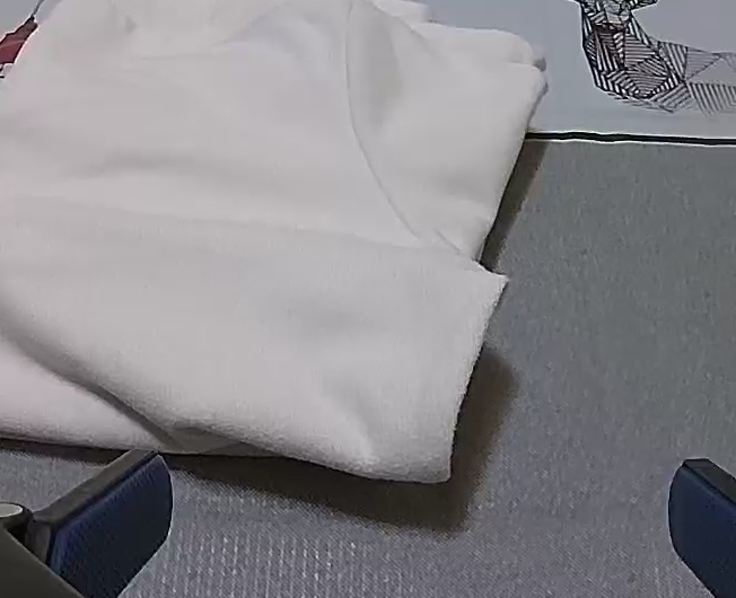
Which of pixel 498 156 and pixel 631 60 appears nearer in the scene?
pixel 498 156

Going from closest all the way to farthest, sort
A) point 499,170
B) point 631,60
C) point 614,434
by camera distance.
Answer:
point 614,434 < point 499,170 < point 631,60

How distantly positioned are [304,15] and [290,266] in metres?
0.157

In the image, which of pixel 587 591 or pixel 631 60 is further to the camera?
pixel 631 60

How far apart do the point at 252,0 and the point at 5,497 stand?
10.92 inches

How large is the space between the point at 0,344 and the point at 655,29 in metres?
0.395

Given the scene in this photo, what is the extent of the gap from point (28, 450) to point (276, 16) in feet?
0.772

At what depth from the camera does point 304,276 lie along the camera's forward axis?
0.298m

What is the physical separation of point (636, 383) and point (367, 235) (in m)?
0.120

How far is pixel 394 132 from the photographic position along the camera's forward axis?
0.363 m

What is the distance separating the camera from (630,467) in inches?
11.77

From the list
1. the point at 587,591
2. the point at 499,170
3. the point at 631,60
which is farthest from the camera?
the point at 631,60

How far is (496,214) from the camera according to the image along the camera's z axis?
13.64 inches

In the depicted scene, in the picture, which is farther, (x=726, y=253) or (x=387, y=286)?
(x=726, y=253)

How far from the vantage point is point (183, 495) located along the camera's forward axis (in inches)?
11.72

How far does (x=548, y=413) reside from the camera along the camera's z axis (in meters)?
0.314

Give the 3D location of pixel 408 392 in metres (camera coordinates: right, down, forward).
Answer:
(0.012, 0.029, 0.265)

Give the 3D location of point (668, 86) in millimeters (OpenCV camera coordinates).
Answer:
(164, -117, 434)

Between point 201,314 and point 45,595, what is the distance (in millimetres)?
223

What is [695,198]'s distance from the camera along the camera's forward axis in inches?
15.06

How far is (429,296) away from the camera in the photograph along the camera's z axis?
282 mm

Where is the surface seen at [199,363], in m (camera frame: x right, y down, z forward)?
(-0.058, 0.022, 0.285)

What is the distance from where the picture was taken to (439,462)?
0.847 feet
